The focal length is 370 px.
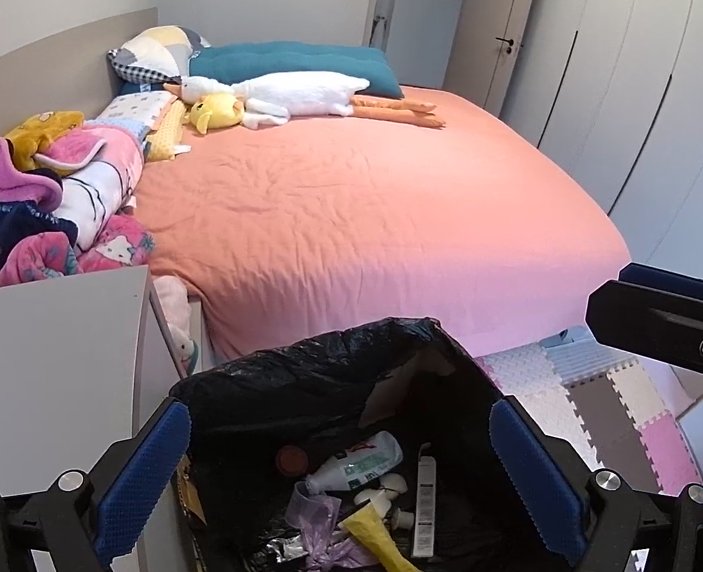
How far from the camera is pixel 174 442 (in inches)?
3.75

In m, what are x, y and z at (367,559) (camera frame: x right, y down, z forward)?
(0.022, 0.341, 0.373)

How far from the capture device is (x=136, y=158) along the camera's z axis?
31.06 inches

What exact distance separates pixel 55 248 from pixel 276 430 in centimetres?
38.4

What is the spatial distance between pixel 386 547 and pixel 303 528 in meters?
0.109

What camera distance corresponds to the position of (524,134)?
223.5 cm

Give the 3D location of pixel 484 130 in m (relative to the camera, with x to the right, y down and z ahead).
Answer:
(0.617, -0.727, 1.545)

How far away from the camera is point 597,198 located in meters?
1.734

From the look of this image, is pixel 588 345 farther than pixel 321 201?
Yes

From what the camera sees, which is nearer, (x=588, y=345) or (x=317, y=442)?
(x=317, y=442)

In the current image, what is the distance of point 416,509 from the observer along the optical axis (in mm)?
419

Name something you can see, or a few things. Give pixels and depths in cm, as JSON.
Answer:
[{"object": "purple wrapper", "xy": [322, 550], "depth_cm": 37.3}, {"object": "black bag", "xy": [317, 367], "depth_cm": 39.4}, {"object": "pink sheet", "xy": [370, 223], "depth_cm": 90.6}, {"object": "white bottle", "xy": [357, 463], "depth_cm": 45.0}, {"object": "yellow tube", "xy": [383, 542], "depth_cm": 37.4}]

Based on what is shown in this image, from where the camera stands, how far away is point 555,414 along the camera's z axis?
1060mm

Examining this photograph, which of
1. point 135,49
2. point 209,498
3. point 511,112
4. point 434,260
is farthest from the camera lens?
point 511,112

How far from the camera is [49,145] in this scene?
1.639ft

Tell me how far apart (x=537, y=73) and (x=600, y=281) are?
1.679 m

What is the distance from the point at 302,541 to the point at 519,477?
1.354ft

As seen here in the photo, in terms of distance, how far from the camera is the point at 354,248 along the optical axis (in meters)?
0.832
